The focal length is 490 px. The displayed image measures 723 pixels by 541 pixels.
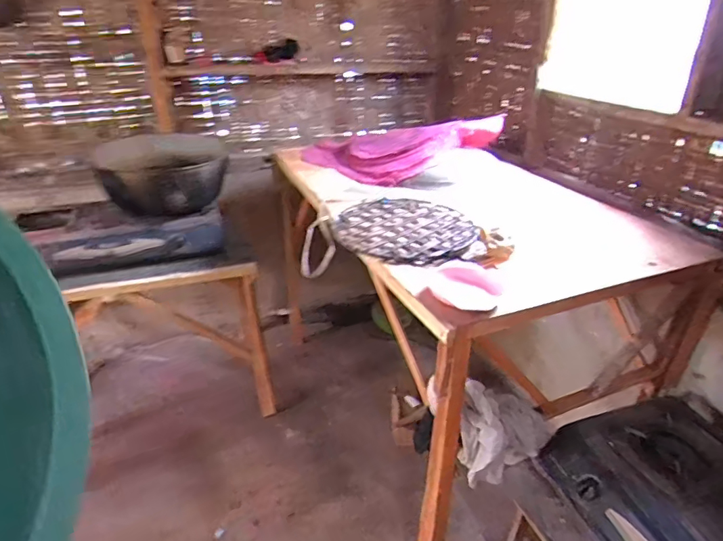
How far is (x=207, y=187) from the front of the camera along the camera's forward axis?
1661 mm

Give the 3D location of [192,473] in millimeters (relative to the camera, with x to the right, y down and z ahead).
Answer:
(-577, 692, 1686)

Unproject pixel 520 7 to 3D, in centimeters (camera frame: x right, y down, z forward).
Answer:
(54.0, -89.7, 167.9)

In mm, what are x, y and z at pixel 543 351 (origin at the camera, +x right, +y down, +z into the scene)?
(654, 293, 1775)

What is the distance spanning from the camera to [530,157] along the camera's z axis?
189.1 centimetres

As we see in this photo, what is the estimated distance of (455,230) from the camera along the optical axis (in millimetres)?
1186

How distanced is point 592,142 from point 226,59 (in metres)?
1.415

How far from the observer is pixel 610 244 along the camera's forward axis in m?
1.242

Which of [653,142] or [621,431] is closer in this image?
[621,431]

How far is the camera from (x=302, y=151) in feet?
6.133

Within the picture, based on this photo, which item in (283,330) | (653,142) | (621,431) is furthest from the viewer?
(283,330)

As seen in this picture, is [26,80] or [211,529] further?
[26,80]

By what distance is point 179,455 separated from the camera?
173.1 centimetres

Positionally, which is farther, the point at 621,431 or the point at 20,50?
the point at 20,50

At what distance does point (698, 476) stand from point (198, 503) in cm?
140.6

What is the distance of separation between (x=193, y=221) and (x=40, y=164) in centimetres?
72.9

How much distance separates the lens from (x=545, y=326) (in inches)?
67.11

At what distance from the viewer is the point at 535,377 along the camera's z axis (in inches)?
73.29

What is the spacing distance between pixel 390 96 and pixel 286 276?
91.9cm

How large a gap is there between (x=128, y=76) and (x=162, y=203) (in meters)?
0.617

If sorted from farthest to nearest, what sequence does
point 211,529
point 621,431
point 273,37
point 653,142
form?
point 273,37
point 211,529
point 653,142
point 621,431

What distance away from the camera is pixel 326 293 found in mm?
2154

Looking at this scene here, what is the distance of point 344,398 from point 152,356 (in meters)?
0.865
